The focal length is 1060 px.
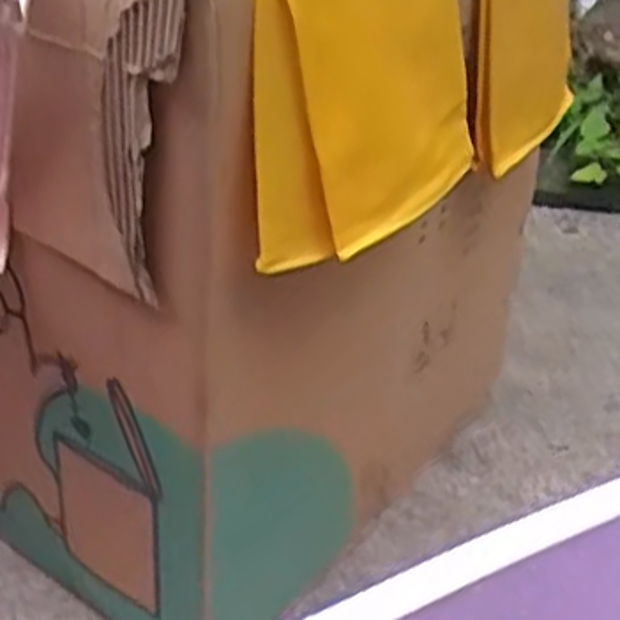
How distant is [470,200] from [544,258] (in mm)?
712

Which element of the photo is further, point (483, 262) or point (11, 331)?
point (483, 262)

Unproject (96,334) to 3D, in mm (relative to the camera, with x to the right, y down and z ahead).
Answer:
(-165, 19, 811)

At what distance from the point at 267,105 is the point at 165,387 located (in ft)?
0.851

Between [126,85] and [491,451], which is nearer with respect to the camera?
[126,85]

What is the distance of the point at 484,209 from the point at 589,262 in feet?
2.351

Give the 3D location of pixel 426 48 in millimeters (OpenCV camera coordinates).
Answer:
(81, -182, 736)

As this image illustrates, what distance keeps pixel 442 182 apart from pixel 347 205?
4.53 inches

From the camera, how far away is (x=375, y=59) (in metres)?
0.692

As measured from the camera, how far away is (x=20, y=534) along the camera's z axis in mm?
1072

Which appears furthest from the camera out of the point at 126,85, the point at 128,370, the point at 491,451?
the point at 491,451

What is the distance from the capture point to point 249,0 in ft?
2.023

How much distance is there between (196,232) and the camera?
0.704 m

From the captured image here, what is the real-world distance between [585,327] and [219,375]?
92.6cm

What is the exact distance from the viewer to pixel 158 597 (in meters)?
0.978

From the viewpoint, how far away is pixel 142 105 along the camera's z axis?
63.3cm

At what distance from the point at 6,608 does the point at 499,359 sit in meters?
0.643

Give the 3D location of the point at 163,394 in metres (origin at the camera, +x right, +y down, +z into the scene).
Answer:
(-0.112, 0.065, 0.809)

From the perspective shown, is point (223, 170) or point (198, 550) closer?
point (223, 170)

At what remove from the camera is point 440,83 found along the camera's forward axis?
29.86 inches

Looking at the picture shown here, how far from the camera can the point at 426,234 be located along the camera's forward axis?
36.28 inches

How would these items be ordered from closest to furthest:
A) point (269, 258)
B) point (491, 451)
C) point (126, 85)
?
point (126, 85), point (269, 258), point (491, 451)

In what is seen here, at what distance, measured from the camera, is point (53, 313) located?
0.826 metres
